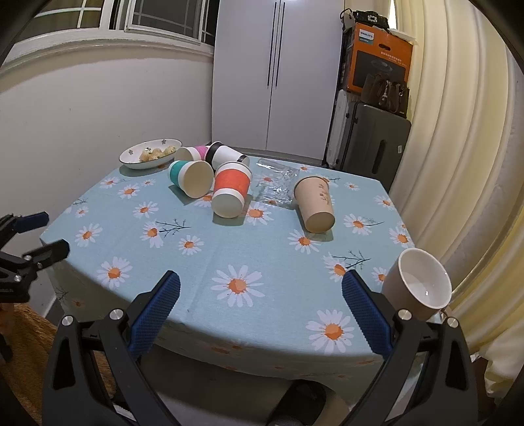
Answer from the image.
Operator: Seen from the camera, which is farther off, the tan cup at [311, 190] or the tan mug at [417, 284]?
Robot: the tan cup
Operator: Would you mind estimating how wide the tan cup at [311, 190] is? In inches, please.
Robot: approximately 2.2 inches
